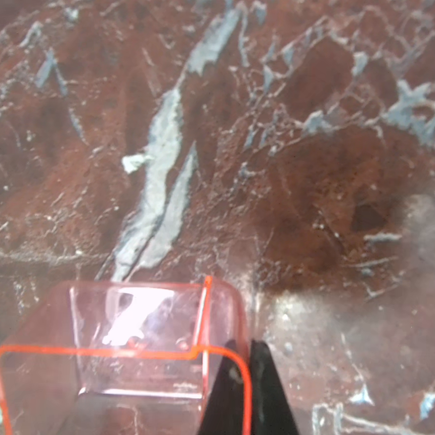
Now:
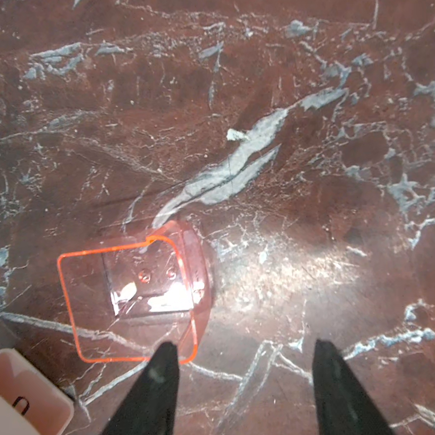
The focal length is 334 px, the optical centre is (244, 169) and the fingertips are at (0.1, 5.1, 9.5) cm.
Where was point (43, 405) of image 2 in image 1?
out of view
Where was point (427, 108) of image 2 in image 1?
out of view
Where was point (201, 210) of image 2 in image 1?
[149, 277]
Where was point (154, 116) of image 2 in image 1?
[36, 190]
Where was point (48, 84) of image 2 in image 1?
out of view
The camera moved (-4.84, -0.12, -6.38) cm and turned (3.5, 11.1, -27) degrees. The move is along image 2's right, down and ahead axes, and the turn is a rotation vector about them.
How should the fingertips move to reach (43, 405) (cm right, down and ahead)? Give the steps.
In image 1: out of view, so can't triangulate
Estimated depth ~ 18.6 cm
Right of the camera ~ -11.2 cm
Down from the camera ~ 12.3 cm
Offset = (right, down, depth) - fingertips = (-11.2, 12.3, 18.6) - (0.1, 5.1, 9.5) = (-11.3, 7.2, 9.1) cm
Between the fingers? no
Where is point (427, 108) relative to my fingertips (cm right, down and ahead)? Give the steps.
In image 1: out of view, so can't triangulate
Estimated depth ~ 15.3 cm
Right of the camera ~ 8.4 cm
Down from the camera ~ -2.6 cm
Offset = (right, down, depth) - fingertips = (8.4, -2.6, 15.3) - (0.1, 5.1, 9.5) = (8.3, -7.7, 5.8) cm
Between the fingers? no
